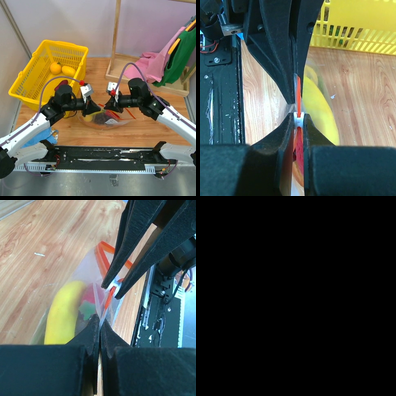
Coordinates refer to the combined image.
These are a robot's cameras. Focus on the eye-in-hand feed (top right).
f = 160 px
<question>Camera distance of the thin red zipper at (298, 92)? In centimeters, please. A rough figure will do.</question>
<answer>around 15 centimeters</answer>
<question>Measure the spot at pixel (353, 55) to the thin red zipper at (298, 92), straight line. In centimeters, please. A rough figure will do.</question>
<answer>around 34 centimeters</answer>
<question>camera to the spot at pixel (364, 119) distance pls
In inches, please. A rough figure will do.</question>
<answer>around 15 inches</answer>
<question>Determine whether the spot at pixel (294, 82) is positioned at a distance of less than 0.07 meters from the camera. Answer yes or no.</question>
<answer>no</answer>
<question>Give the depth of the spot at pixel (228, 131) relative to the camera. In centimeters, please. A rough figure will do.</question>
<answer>around 39 centimeters</answer>
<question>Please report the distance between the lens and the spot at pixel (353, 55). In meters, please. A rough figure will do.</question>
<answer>around 0.43 meters</answer>
